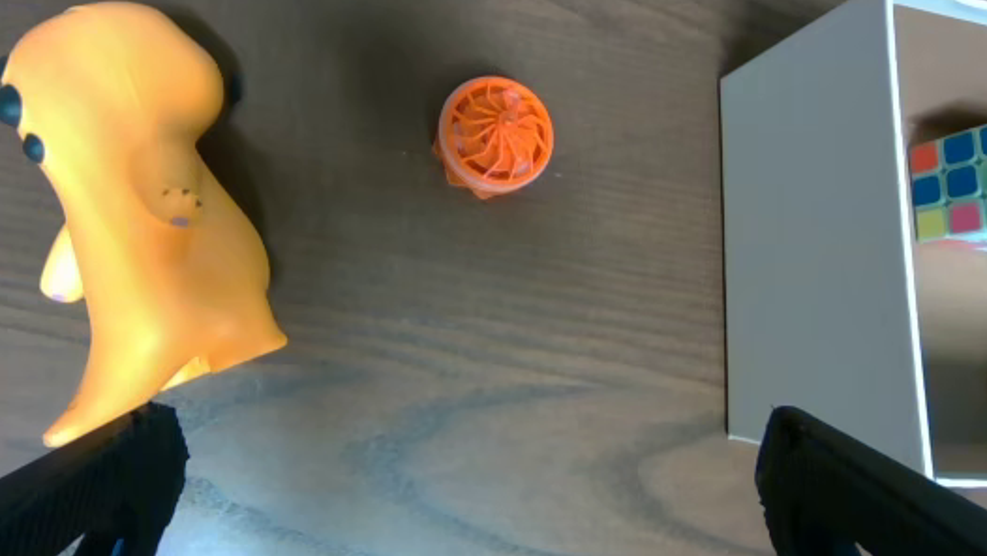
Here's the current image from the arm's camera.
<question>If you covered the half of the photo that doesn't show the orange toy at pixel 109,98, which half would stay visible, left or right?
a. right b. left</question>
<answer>b. left</answer>
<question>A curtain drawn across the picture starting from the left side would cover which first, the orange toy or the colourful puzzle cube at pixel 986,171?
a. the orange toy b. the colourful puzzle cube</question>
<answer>a. the orange toy</answer>
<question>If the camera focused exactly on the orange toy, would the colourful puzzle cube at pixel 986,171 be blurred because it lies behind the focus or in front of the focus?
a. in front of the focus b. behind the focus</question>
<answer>b. behind the focus</answer>
